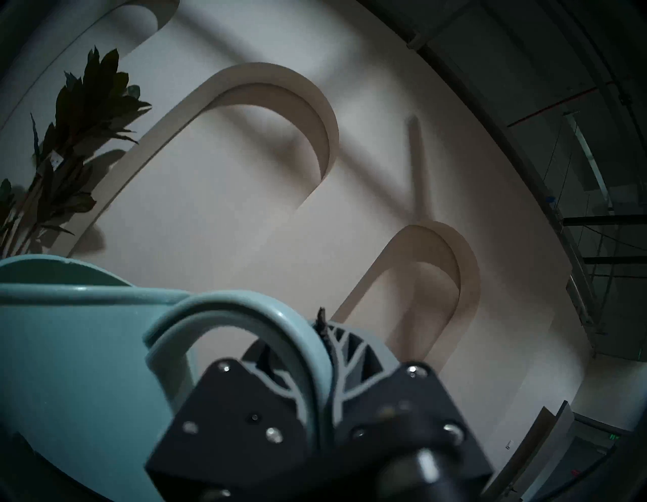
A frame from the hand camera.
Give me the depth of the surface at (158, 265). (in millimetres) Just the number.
1221

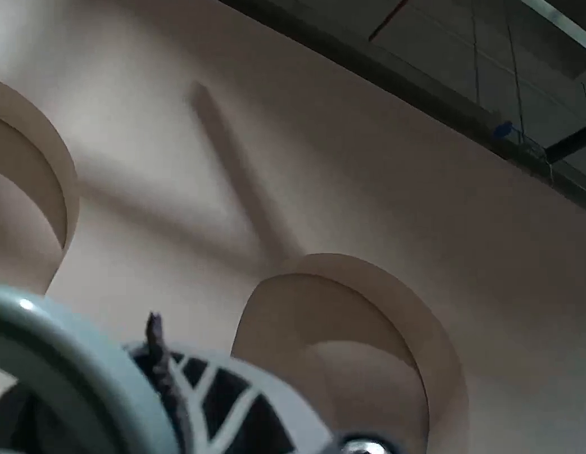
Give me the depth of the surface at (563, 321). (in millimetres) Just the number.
2250

